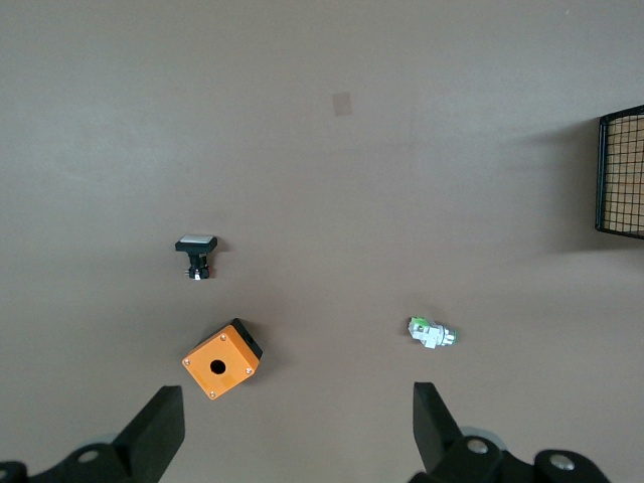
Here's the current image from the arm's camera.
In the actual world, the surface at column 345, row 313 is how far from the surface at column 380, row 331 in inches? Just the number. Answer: 2.4
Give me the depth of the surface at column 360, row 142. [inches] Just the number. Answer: 21.1
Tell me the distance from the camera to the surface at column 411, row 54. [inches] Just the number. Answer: 20.2
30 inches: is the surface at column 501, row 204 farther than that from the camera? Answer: No
